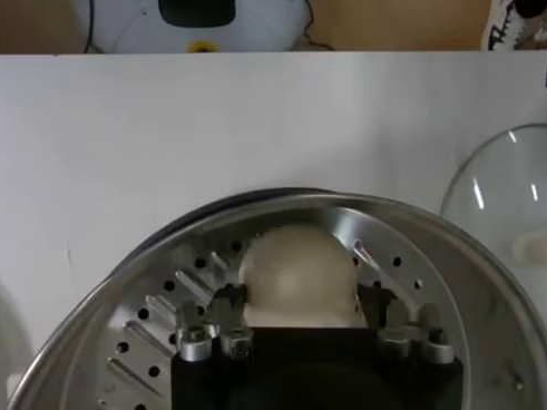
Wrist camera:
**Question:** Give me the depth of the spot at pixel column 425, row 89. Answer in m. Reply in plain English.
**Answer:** From where the picture was taken, the spot at pixel column 425, row 89 is about 0.410 m away.

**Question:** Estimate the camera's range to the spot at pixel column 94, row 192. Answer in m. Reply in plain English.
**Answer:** The spot at pixel column 94, row 192 appears at a camera distance of 0.347 m.

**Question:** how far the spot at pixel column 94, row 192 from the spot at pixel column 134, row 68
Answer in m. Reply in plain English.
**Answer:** The spot at pixel column 94, row 192 and the spot at pixel column 134, row 68 are 0.123 m apart.

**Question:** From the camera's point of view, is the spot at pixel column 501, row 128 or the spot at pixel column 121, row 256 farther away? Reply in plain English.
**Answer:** Comparing how far the spot at pixel column 121, row 256 and the spot at pixel column 501, row 128 are from the camera, the farther is the spot at pixel column 501, row 128.

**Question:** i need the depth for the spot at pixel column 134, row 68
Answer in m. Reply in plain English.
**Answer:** From where the picture was taken, the spot at pixel column 134, row 68 is about 0.351 m away.

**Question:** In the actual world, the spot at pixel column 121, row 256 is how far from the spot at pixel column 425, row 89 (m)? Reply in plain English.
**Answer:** The direct distance between the spot at pixel column 121, row 256 and the spot at pixel column 425, row 89 works out to 0.370 m.

